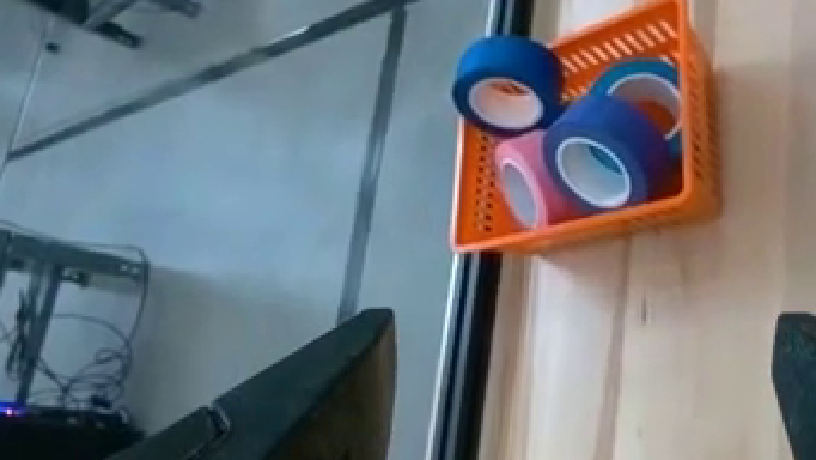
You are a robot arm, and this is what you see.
**Is the width of the blue roll at [506, 92] above 3.1 cm?
A. Yes B. No**
A. Yes

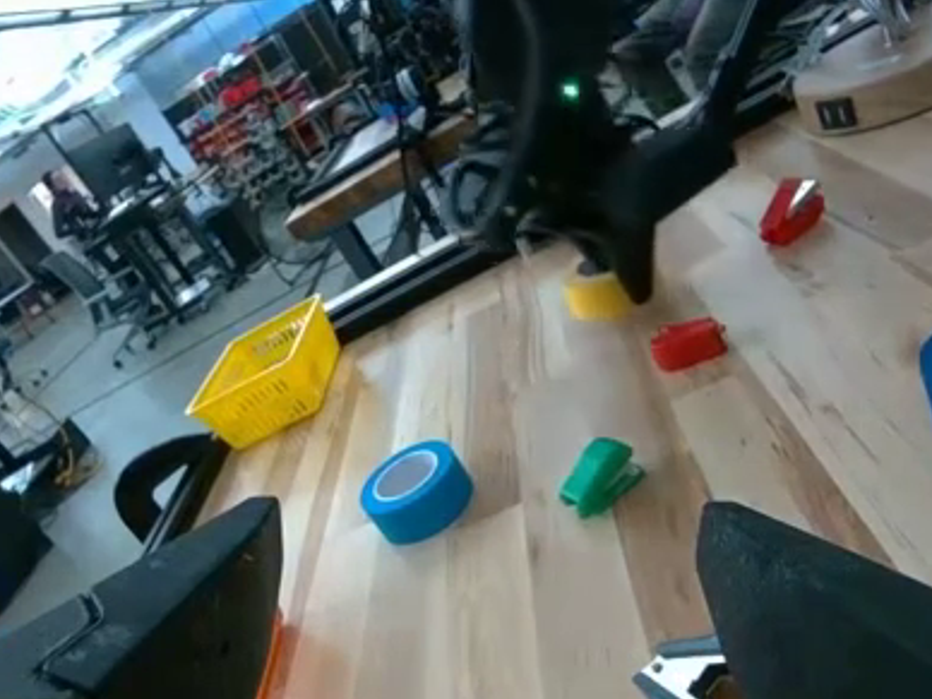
**Is the width of the blue tape roll at [416, 491] above 2 cm?
A. Yes B. No**
A. Yes

